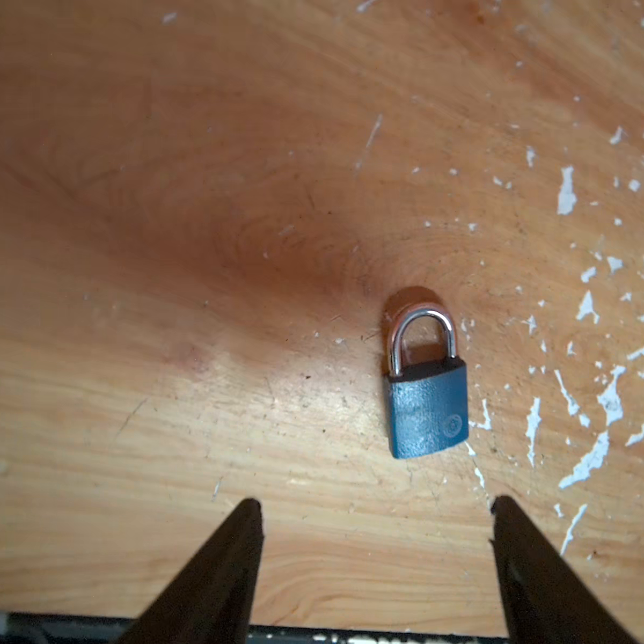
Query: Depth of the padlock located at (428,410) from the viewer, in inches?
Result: 6.1 in.
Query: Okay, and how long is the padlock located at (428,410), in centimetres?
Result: 6.2 cm.
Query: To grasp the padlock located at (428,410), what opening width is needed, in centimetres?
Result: 3.6 cm.
